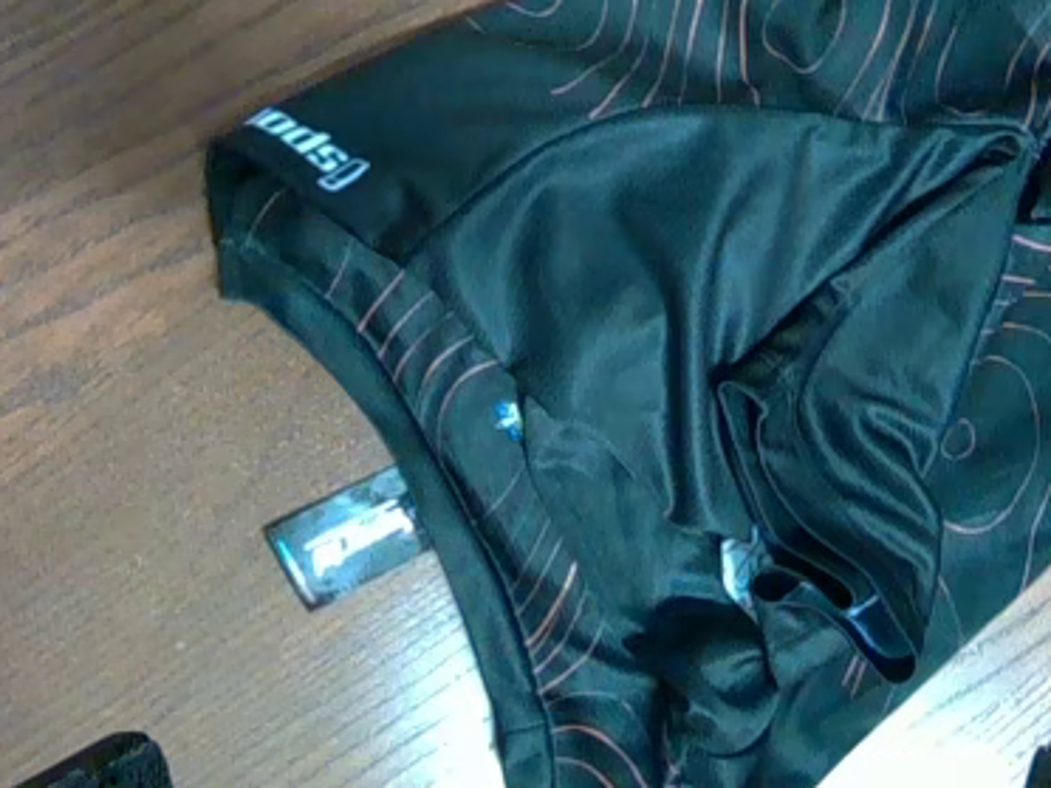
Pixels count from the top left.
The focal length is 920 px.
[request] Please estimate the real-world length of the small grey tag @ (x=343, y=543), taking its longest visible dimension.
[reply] 0.043 m
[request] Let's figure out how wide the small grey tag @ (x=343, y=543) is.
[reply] 0.030 m
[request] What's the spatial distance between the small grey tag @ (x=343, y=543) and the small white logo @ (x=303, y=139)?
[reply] 0.125 m
